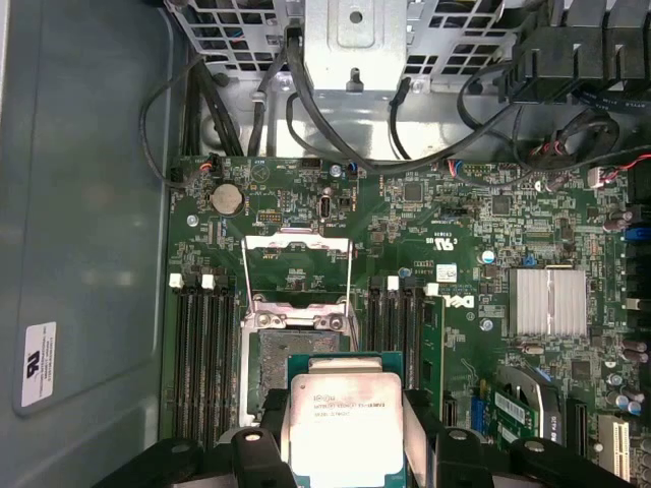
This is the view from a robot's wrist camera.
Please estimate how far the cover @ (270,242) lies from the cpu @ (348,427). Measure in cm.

approximately 10.7 centimeters

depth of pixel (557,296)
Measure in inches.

approximately 9.9 inches

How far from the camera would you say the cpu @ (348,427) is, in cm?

approximately 15.2 centimeters

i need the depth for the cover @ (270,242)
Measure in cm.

approximately 22.2 centimeters

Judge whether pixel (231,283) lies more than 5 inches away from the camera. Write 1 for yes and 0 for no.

1

